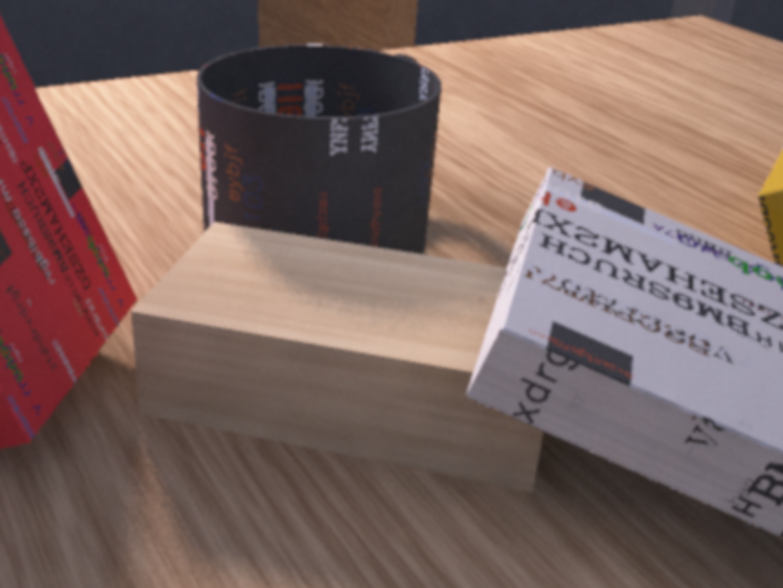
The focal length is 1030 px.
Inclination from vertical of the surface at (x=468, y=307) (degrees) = 90
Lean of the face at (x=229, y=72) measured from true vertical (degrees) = 0
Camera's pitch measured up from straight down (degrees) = 62
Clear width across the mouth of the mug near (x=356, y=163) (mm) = 69
